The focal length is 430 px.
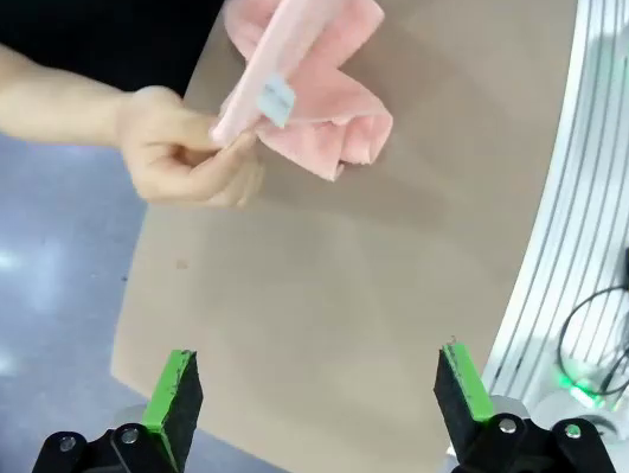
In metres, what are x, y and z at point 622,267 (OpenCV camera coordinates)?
(0.545, 0.054, 0.625)

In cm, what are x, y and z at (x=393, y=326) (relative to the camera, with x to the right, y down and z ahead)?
(11.2, 12.8, 59.4)

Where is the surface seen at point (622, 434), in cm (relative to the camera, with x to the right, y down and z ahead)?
(50.0, 32.2, 51.8)

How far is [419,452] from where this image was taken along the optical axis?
0.574 metres

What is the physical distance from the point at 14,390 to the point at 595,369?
2712mm

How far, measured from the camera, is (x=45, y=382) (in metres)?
1.899

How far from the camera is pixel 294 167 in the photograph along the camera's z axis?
0.644m

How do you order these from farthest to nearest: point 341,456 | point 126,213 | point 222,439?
1. point 126,213
2. point 222,439
3. point 341,456

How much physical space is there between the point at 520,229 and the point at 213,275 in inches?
18.42

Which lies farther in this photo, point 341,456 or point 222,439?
point 222,439

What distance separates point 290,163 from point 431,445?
475 millimetres

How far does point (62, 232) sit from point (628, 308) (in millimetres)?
2209

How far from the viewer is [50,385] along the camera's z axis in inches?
74.34

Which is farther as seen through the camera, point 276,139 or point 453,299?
point 276,139

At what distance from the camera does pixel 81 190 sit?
1.855 metres

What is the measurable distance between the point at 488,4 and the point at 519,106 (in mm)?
182

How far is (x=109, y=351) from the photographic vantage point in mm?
1776

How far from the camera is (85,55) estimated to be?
0.535 metres

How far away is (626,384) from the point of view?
550 mm

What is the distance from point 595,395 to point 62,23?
3.234ft

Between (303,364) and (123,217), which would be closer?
(303,364)

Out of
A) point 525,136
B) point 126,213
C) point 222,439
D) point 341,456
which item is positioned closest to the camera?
point 525,136

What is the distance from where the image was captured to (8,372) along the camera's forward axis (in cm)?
198.9
